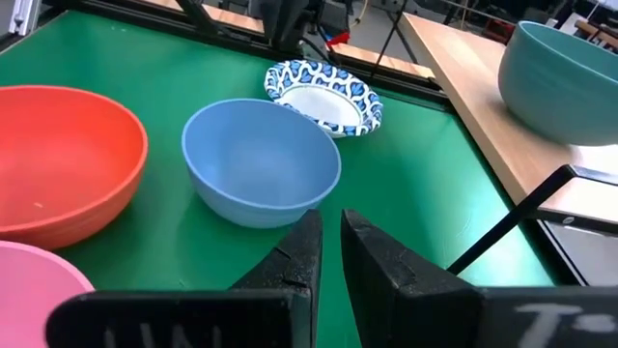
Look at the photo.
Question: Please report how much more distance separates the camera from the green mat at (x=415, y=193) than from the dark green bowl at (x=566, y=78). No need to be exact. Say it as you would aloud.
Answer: eighteen centimetres

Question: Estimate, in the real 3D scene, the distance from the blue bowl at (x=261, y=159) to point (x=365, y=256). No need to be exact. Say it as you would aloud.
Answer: thirty centimetres

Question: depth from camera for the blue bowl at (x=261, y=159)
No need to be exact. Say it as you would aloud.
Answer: thirty-six centimetres

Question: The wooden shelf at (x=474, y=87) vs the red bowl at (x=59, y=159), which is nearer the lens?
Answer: the red bowl

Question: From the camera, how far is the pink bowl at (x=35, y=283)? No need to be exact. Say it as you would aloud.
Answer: eighteen centimetres

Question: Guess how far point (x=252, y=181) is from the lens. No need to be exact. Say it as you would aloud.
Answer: thirty-five centimetres

